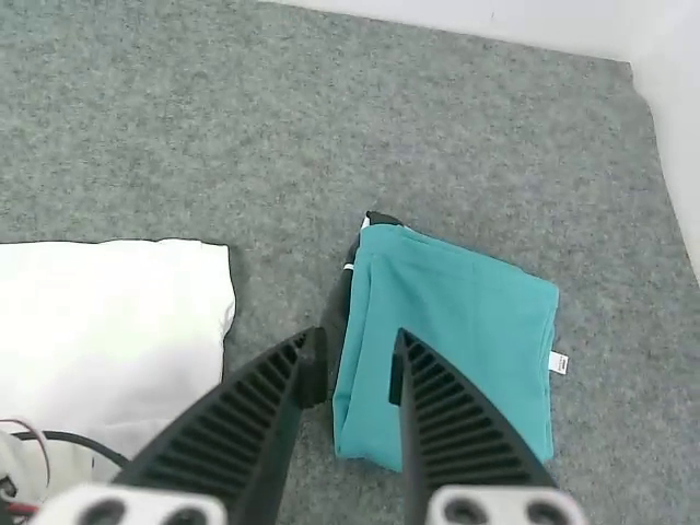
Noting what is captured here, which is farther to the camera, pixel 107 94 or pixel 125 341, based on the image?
pixel 107 94

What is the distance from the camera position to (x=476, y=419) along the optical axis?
3.81 inches

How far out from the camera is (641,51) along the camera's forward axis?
0.565 m

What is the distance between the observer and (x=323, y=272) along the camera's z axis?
1.259 ft

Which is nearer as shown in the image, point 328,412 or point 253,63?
point 328,412

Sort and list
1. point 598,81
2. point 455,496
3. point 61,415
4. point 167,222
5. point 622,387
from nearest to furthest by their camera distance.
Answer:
point 455,496
point 61,415
point 167,222
point 622,387
point 598,81

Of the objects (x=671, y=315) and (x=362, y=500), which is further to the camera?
(x=671, y=315)

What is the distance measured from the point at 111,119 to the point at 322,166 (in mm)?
167

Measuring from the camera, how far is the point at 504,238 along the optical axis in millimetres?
441

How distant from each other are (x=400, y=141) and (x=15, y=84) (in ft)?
1.016

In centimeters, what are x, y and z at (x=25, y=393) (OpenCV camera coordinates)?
(-20.8, 8.1, 30.6)

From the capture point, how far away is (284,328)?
361 millimetres

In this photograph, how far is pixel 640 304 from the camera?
45.2 centimetres

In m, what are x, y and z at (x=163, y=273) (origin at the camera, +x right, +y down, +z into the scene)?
(-0.141, 0.008, 0.353)

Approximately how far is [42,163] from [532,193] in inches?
16.06

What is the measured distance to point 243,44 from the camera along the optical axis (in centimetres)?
44.2

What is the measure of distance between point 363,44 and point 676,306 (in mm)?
387

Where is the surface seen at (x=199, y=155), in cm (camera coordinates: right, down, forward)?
(-12.8, -8.5, 39.3)

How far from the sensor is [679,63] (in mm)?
531

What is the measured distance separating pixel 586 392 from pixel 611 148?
10.28 inches

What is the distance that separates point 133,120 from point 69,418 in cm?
22.4

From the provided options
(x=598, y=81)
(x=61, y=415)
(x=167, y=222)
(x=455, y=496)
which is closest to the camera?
(x=455, y=496)

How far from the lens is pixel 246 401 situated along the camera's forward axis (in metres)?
0.100
